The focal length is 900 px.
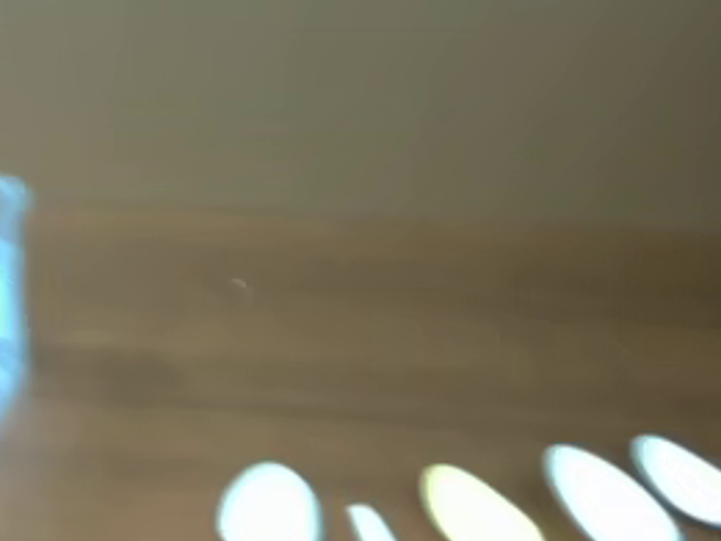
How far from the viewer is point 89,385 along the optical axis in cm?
44.3

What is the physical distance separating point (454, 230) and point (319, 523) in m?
0.301

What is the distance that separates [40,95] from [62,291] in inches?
6.18

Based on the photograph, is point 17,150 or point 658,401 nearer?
point 658,401

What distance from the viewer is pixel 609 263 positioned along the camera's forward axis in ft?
1.952

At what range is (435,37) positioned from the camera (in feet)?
1.898

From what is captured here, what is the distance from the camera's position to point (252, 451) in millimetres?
405

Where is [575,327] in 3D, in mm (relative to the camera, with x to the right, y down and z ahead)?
(120, 31, 520)

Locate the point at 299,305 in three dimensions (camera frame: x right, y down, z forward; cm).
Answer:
(-3.7, 2.0, 52.6)

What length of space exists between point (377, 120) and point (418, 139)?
0.031 meters

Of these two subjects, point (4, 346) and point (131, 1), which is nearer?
point (4, 346)

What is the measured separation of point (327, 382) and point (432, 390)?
0.173 feet

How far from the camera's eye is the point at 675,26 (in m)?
0.577

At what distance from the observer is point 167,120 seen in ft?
1.981

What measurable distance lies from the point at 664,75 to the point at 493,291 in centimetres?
18.5

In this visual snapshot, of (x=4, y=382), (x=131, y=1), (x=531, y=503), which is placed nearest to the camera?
(x=531, y=503)

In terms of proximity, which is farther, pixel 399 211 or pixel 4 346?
pixel 399 211

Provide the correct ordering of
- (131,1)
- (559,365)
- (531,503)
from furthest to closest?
(131,1) > (559,365) > (531,503)

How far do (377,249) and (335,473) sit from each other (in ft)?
0.737

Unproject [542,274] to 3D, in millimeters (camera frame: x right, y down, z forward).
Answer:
(113, 2, 574)

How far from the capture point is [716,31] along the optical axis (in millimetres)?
578

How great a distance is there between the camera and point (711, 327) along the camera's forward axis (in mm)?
529

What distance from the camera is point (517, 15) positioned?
0.572m
